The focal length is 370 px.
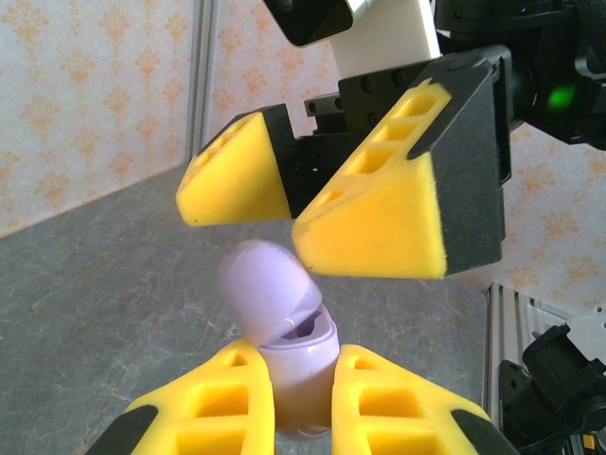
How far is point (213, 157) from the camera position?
0.551 ft

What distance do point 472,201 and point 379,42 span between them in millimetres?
91

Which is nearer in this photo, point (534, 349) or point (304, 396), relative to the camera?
point (304, 396)

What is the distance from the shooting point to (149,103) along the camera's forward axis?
29.04 inches

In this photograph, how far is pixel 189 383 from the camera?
6.9 cm

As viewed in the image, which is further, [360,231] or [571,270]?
[571,270]

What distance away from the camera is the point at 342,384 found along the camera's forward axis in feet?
0.229

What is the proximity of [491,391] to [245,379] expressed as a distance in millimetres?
552

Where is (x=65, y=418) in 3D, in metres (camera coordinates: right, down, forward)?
(-0.229, 0.187, 0.363)

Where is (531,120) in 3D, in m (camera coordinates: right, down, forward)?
(0.137, -0.063, 0.217)

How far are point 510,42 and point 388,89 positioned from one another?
0.097m

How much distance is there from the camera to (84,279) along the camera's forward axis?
1.687 ft

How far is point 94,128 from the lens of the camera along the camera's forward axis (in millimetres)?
649

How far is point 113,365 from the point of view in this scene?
1.377ft

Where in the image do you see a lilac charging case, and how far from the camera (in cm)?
(302, 365), 7.8 cm

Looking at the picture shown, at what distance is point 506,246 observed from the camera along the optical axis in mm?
698

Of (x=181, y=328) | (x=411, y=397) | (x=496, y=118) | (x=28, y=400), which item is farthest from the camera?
(x=181, y=328)
